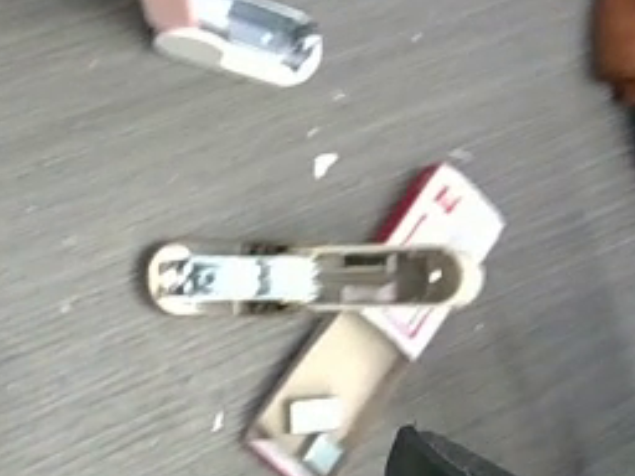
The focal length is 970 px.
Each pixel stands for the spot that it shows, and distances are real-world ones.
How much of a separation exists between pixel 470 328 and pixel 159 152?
0.494 feet

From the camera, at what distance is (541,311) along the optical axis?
1.425 ft

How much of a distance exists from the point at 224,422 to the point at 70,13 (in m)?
0.156

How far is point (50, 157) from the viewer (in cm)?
32.8

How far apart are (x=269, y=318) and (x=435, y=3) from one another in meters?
0.147

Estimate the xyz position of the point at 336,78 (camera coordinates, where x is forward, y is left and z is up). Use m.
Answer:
(0.389, -0.006, 0.061)

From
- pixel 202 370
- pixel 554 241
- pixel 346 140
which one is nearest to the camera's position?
pixel 202 370

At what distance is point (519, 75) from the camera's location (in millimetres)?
435

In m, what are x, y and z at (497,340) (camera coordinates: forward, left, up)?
(0.422, -0.073, -0.043)

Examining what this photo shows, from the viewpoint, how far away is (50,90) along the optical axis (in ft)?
1.081

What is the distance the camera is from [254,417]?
0.359 meters

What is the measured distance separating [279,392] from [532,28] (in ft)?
0.635

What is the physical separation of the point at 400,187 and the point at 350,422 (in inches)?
3.74

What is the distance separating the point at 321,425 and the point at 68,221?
122 millimetres

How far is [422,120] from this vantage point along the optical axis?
409 mm

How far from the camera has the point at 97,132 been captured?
33.7 centimetres

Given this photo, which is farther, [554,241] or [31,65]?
[554,241]

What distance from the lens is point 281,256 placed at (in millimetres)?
354

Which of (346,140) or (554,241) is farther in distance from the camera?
(554,241)

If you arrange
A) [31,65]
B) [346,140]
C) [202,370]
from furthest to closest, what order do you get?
[346,140], [202,370], [31,65]

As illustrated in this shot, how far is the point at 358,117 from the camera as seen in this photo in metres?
0.393

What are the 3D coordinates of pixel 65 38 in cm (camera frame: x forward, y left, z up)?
(33.4, 8.7, 6.9)
